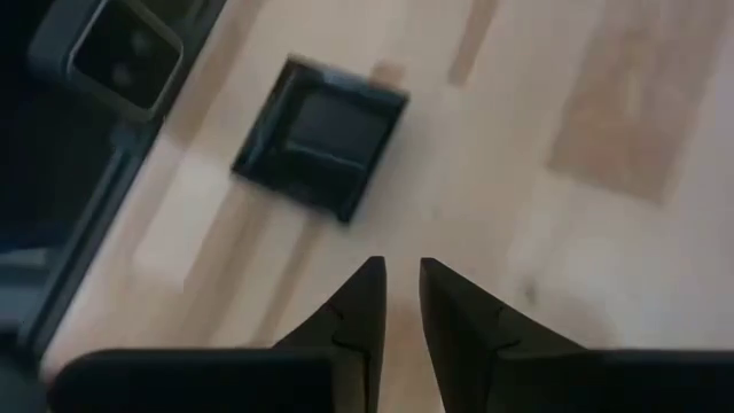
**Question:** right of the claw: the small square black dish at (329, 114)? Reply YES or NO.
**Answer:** NO

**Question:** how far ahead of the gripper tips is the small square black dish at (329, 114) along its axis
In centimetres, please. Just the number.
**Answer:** 8.3

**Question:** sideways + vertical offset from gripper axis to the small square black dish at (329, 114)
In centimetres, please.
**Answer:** 2.9 to the left / 3.6 up

